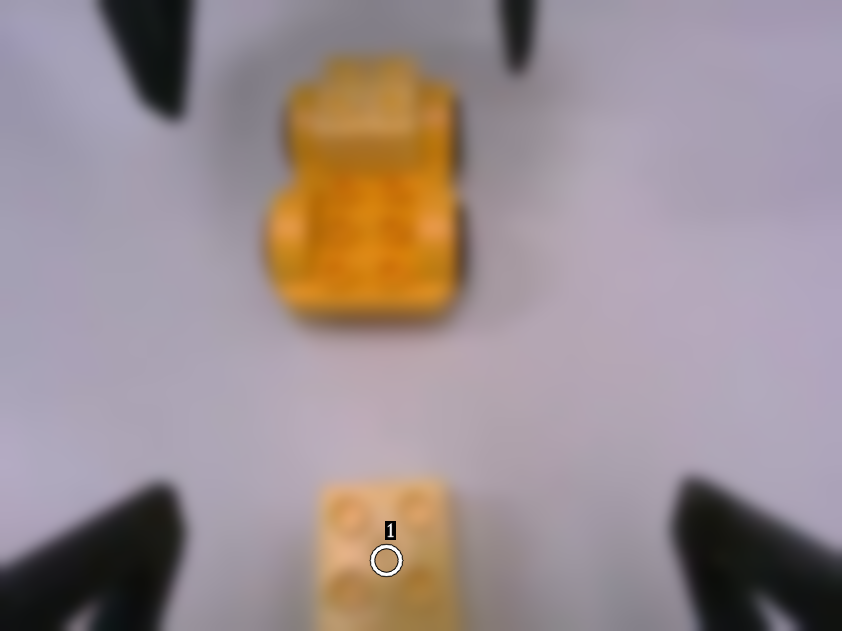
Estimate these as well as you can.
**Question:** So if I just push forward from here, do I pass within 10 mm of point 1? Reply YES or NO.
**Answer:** NO.

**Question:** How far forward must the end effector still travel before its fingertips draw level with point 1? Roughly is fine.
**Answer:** The forward offset of point 1 from the gripper's fingertips along the gripper's pointing direction is 13 mm.

